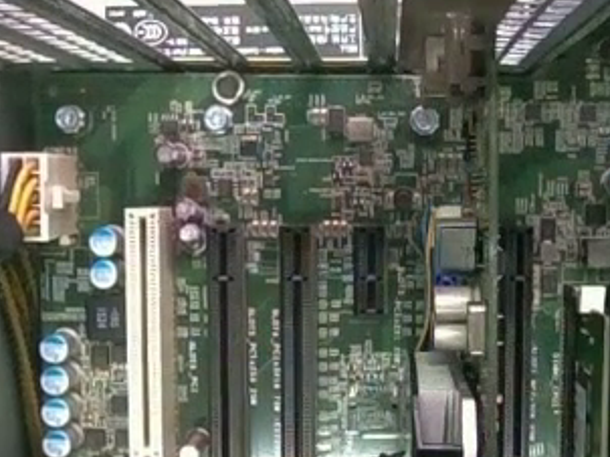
Say how far pixel 180,453 is from pixel 421,308. I need it in inches.
roughly 3.1 in

Checking: how far is pixel 152,439 from my camera right now? I need it in inches.
About 8.8 in from the camera.

Roughly how far is pixel 433,122 from pixel 287,75 in the actual scene? I need it in inches.
roughly 1.7 in

Please compare pixel 433,122 and pixel 558,39 and say which is nearer to the camera.
Pixel 558,39 is the nearer one.

How far away from the viewer does pixel 180,453 sit? I need it in inches.
The depth is 8.9 in.

